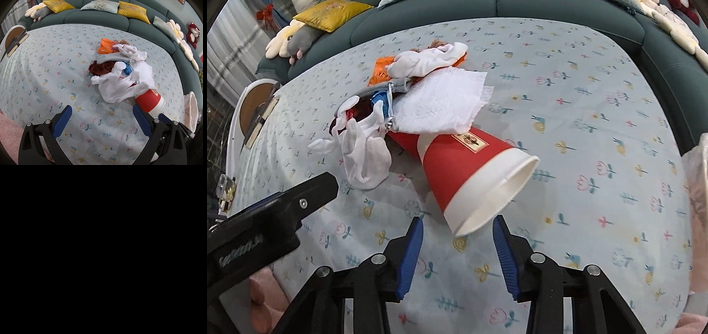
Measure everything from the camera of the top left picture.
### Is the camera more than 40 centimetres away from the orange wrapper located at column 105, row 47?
no

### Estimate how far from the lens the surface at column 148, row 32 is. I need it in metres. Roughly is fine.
I'd say 0.60 metres.

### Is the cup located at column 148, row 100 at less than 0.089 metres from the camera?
no

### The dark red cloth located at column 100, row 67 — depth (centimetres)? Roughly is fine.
Somewhere near 16 centimetres.

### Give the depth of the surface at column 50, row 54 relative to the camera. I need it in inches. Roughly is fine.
I'd say 9 inches.

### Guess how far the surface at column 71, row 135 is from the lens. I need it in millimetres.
About 138 millimetres.

